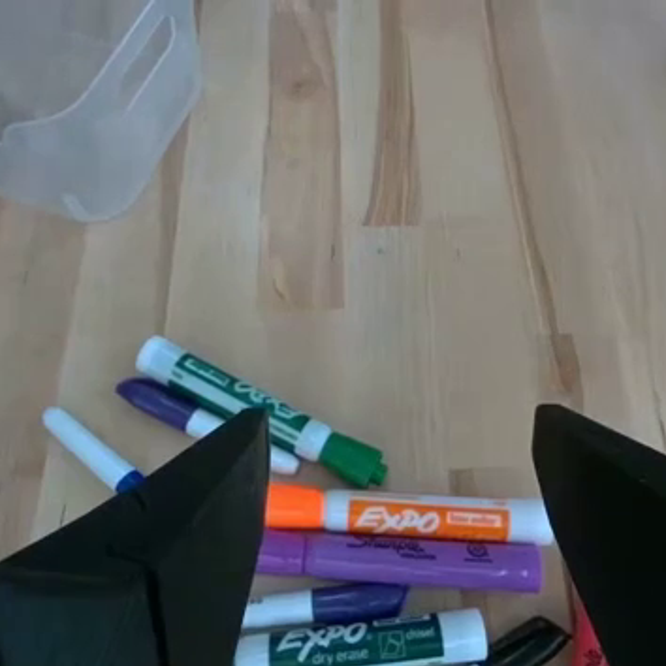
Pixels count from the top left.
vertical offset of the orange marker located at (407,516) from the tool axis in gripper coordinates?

9.7 cm down

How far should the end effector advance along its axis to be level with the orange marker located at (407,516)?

10.6 cm

